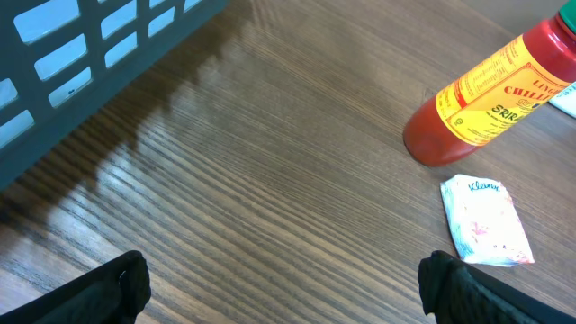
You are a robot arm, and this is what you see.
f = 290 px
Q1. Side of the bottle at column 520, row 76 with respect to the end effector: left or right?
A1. Going by the photo, right.

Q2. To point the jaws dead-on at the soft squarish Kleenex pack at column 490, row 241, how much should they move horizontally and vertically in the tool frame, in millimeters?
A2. It's 162 millimeters right and 86 millimeters down.

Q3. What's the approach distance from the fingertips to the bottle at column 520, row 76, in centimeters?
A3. That'd be 13.0 centimeters.

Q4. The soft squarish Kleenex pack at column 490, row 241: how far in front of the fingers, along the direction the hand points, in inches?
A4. That'd be 4.3 inches.

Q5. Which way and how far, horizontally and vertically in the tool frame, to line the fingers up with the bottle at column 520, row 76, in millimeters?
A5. It's 156 millimeters right and 39 millimeters up in the gripper's frame.

